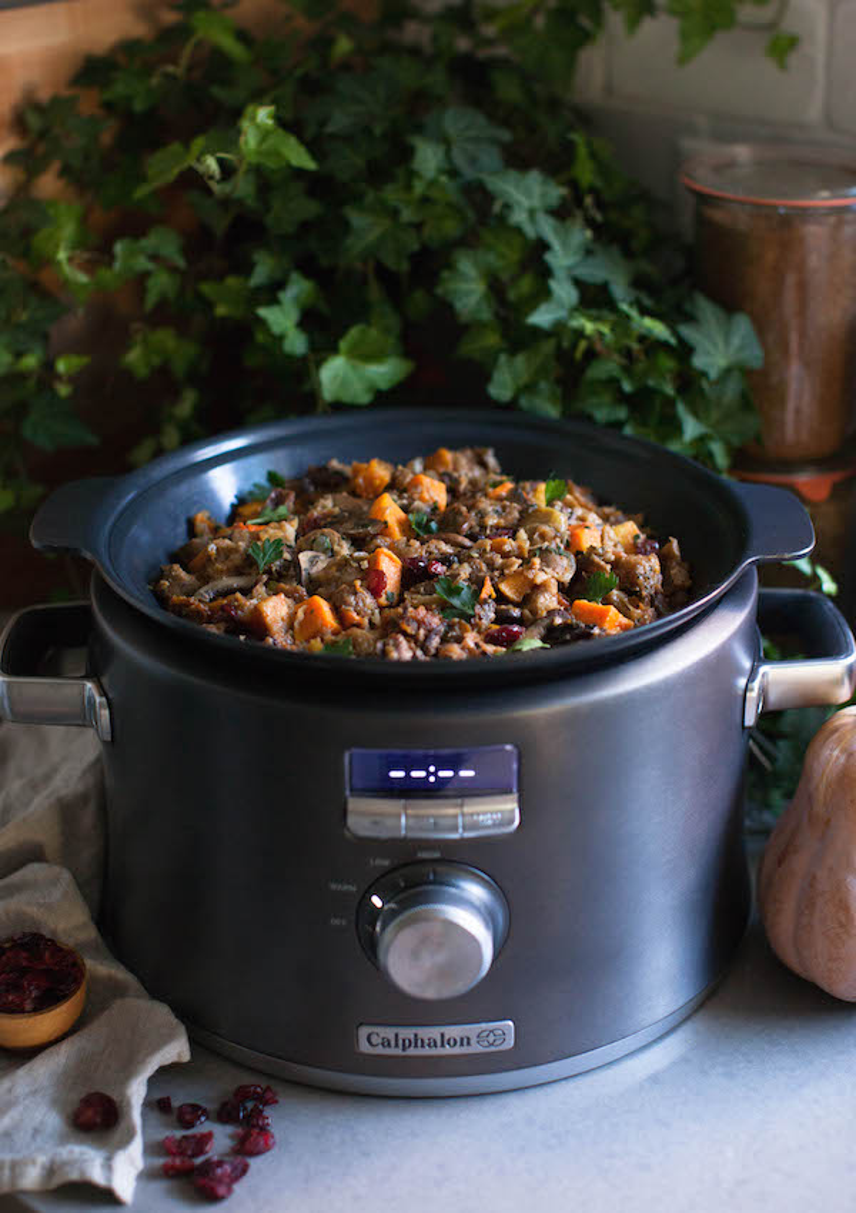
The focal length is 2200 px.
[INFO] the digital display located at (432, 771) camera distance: 34.3 inches
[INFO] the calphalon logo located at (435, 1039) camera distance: 36.4 inches
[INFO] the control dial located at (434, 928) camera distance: 34.3 inches
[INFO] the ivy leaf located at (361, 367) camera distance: 48.0 inches
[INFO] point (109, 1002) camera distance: 38.7 inches
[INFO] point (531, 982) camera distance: 36.1 inches
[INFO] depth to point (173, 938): 37.7 inches
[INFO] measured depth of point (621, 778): 35.2 inches
